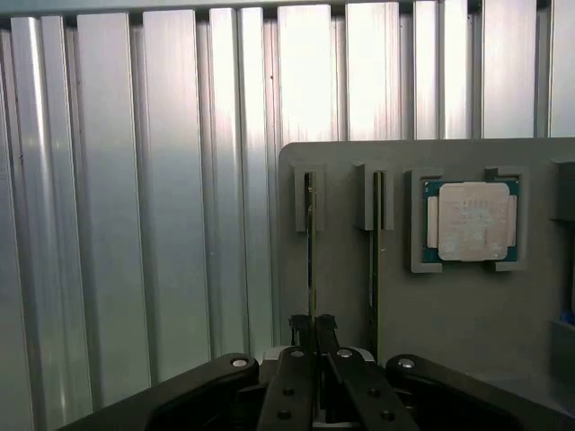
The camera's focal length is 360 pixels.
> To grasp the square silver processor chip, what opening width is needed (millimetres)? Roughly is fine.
42 mm
